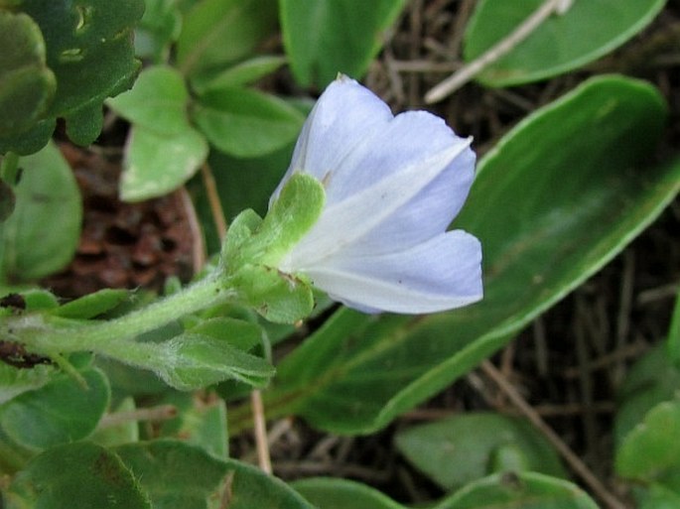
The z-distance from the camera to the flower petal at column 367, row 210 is 4 inches.
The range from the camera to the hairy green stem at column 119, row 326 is 4 inches.
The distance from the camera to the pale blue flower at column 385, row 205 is 4 inches.
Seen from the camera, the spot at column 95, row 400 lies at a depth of 5 inches.
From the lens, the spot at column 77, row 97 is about 4 inches away.
